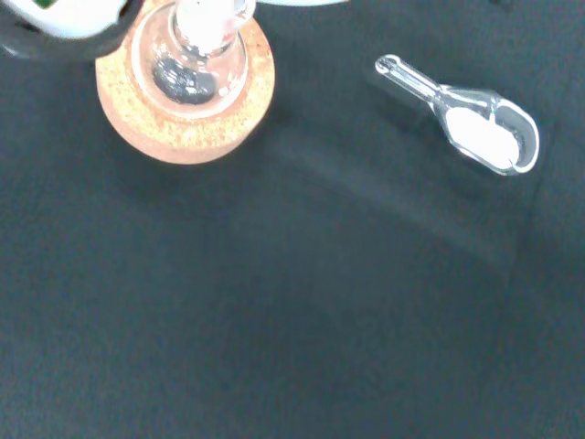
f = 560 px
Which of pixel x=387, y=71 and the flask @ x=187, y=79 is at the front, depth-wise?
The flask @ x=187, y=79, I think.
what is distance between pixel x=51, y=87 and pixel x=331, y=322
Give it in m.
It comes to 0.173 m.
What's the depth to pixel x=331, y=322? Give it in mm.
Maybe 283 mm.
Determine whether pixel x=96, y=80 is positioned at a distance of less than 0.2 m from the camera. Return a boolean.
false
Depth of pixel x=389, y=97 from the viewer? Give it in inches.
Close to 12.3 in.
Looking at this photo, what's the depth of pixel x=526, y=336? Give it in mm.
Roughly 319 mm from the viewpoint.
